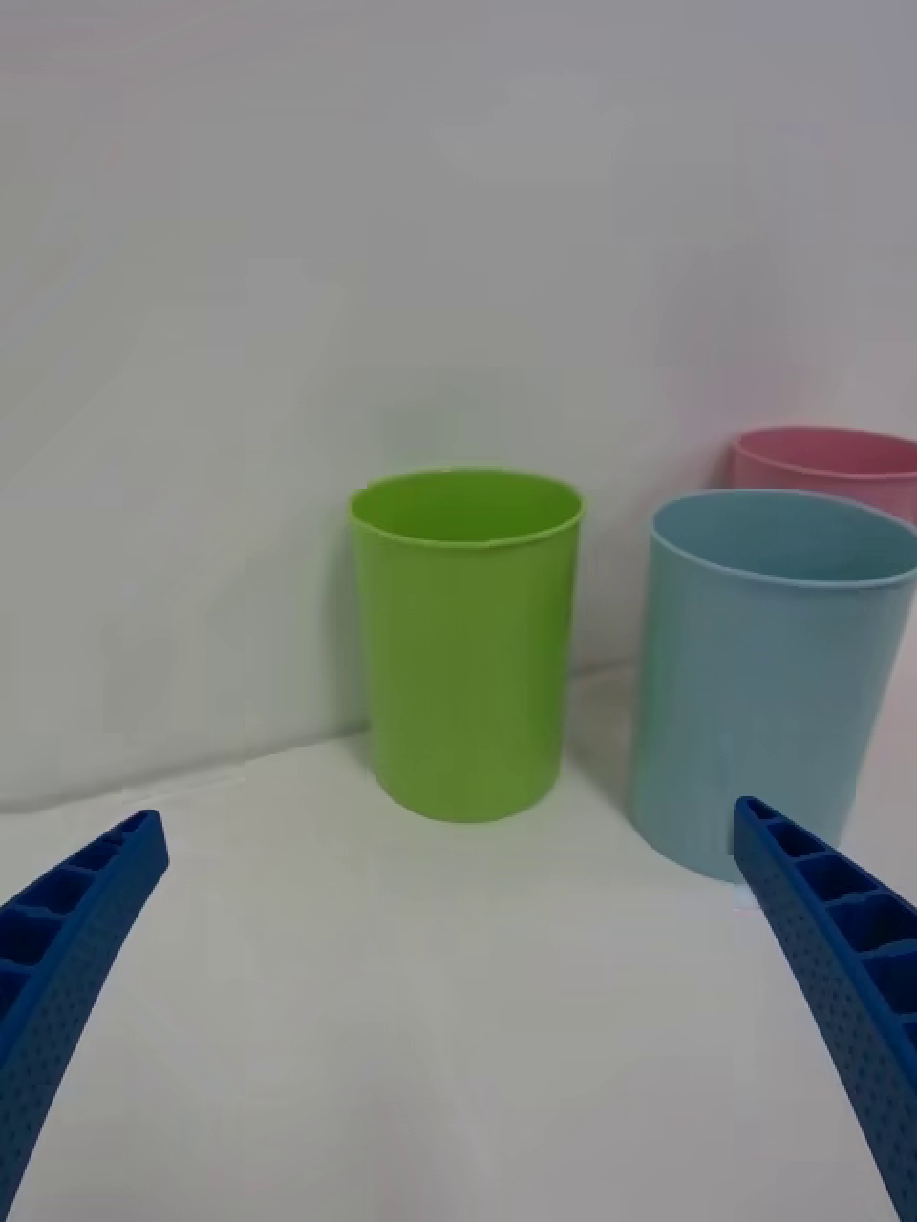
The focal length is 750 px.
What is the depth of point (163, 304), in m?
0.471
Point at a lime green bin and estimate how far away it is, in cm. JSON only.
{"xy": [463, 608], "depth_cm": 47.2}
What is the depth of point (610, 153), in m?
0.535
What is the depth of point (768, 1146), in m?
0.347
